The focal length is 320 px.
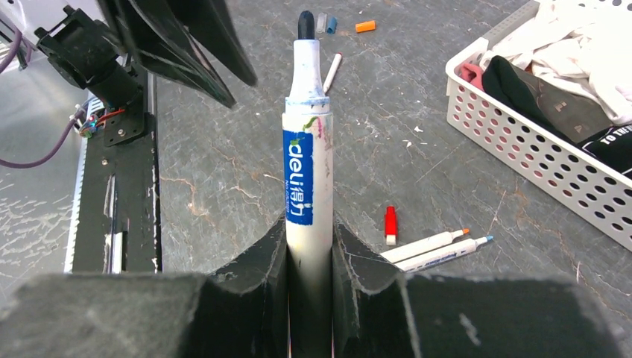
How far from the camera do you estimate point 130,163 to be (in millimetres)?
474

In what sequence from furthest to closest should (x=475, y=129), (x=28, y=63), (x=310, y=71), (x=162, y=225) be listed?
(x=28, y=63) > (x=162, y=225) > (x=475, y=129) > (x=310, y=71)

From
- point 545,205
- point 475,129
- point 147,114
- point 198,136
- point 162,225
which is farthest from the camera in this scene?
point 147,114

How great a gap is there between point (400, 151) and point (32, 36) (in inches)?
18.92

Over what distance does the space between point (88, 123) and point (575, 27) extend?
2.186 ft

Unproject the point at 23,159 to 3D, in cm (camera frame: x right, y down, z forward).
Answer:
(-48.6, -3.4, 53.4)

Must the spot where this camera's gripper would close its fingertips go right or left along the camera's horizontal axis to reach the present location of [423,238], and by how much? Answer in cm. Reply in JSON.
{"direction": "right", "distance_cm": 11.5}

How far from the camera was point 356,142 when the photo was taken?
1.347ft

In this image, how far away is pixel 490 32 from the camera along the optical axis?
13.60 inches

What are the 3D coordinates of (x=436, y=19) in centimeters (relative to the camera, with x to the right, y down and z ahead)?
(18.9, -24.9, 49.5)

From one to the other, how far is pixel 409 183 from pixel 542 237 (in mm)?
137

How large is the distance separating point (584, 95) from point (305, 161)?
1.050 ft

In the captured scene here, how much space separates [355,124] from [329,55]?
14.9cm

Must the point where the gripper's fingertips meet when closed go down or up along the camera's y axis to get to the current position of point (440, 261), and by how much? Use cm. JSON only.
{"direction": "down", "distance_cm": 6.3}

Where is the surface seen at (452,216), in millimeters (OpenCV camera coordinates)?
(145, 38, 338)

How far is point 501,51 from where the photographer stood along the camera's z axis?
330 millimetres

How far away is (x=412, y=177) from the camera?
0.370 m

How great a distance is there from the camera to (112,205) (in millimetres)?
441

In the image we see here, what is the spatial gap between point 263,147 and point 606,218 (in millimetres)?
371

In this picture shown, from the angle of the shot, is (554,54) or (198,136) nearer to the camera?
(554,54)

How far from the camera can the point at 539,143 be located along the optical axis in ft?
0.947

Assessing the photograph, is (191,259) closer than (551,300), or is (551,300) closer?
(551,300)

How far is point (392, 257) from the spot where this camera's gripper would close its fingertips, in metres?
0.199

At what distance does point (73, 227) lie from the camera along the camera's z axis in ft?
1.430

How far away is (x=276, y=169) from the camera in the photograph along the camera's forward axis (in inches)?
16.40

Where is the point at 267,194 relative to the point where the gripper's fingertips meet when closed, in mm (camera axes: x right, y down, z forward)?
(-56, 1, 251)
